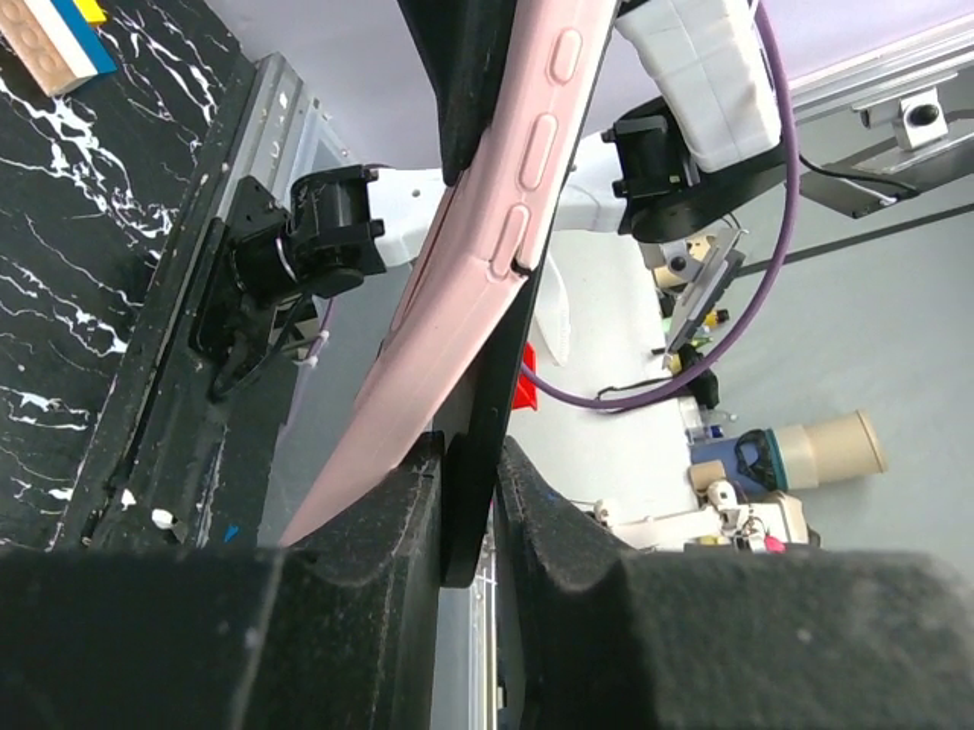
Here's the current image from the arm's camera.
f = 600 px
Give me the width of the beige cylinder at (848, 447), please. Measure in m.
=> ~0.211 m.
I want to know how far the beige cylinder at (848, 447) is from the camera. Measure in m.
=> ~2.083 m.
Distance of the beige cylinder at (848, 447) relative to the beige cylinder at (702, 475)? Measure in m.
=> ~0.503 m.
